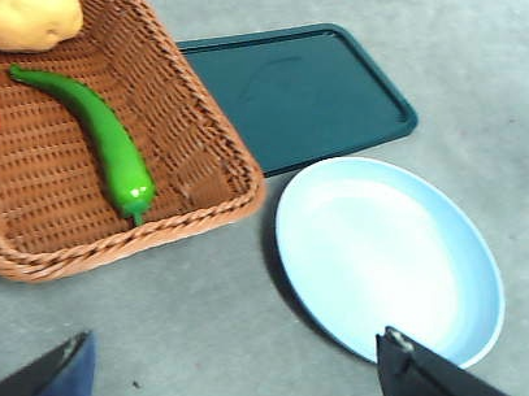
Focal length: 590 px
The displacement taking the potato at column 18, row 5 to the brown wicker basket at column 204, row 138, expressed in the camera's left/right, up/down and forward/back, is 13.4 centimeters to the right, 9.4 centimeters down and 0.7 centimeters forward.
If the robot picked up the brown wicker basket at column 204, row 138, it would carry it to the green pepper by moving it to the left in the frame.
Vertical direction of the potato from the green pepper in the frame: up
